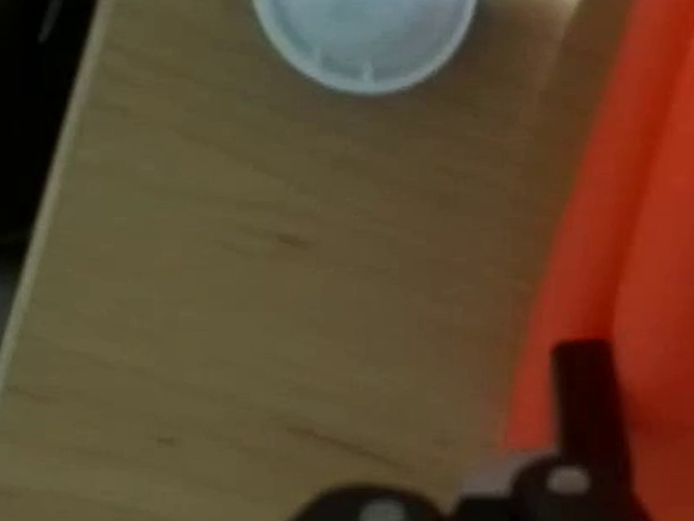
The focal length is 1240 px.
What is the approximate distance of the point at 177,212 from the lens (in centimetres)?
19.3

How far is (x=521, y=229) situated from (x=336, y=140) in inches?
1.20

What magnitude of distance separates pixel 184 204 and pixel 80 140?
1.7 cm

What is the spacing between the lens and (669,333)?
14.7cm

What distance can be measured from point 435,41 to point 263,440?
0.073 m

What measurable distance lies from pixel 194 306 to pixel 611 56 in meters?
0.074

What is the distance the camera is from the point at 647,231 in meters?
0.149

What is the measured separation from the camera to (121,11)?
0.605ft

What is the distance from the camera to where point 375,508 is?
118 millimetres

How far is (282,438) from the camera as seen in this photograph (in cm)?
20.3

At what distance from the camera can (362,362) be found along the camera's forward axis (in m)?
0.197

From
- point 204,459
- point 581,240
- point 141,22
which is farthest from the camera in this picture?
point 204,459

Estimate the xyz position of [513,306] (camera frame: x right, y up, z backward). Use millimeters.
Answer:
(26, -7, -190)

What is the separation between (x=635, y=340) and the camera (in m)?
0.150

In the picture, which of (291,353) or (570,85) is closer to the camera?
(570,85)

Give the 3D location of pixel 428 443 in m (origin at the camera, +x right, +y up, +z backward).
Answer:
(0.013, -0.030, -0.200)

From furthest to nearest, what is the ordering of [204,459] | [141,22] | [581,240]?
1. [204,459]
2. [141,22]
3. [581,240]

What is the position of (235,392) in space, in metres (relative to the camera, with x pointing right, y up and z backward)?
(-0.017, -0.021, -0.202)

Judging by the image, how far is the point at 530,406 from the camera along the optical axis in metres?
0.169

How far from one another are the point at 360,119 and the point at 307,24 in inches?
0.80

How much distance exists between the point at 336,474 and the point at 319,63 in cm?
7.1
